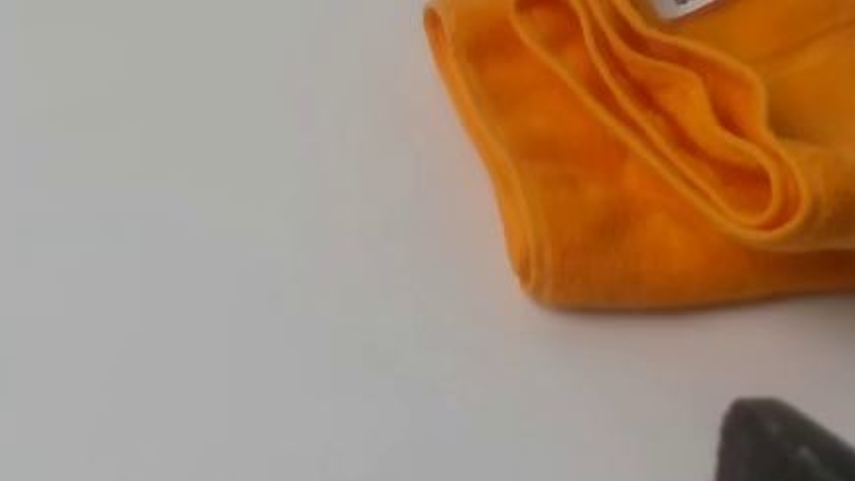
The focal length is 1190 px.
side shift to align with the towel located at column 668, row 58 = 139 mm to the right
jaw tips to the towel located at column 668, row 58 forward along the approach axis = 311 mm
